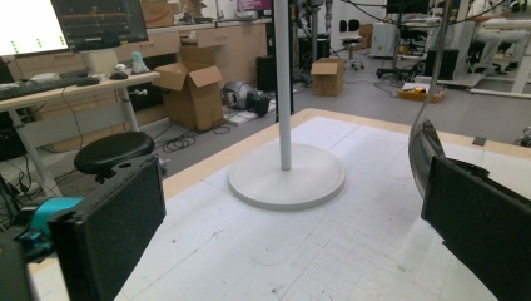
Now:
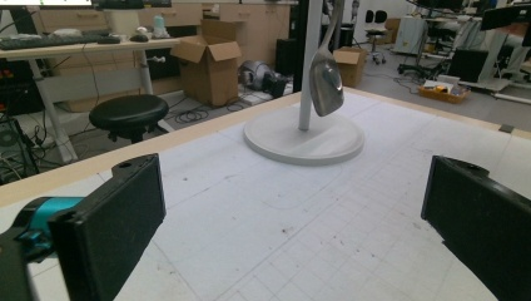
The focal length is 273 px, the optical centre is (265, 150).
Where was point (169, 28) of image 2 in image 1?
[149, 59]
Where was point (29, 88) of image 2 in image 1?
[9, 133]
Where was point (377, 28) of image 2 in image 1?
[352, 36]
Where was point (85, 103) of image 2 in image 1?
[69, 142]
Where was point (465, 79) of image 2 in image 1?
[441, 78]
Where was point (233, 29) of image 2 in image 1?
[212, 53]
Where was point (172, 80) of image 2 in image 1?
[156, 109]
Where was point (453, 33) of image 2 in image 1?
[425, 33]
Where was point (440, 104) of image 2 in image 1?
[420, 106]
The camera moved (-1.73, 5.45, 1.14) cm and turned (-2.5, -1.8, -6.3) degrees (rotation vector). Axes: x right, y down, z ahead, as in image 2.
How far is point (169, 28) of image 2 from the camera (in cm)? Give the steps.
In image 1: (149, 59)
Lens distortion: small
With the camera's turn undone = (149, 59) rotated by (2.5, 1.8, 6.3) degrees = (168, 35)
Shift in y = 35 - 28 = 7 px, too small to triangulate
Depth by eye ≈ 247.0 cm
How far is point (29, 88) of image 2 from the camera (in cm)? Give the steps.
In image 1: (9, 133)
Lens distortion: small
With the camera's turn undone = (9, 133) rotated by (2.5, 1.8, 6.3) degrees = (27, 95)
Shift in y = 95 - 88 = 7 px, too small to triangulate
Depth by eye ≈ 200.0 cm
